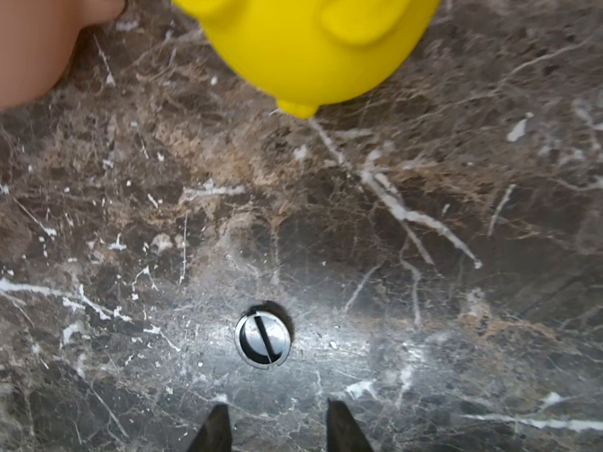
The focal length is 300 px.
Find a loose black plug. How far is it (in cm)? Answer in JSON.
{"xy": [263, 334], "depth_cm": 19.4}
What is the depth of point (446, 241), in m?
0.168
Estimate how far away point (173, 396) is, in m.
0.219
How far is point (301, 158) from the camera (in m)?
0.178
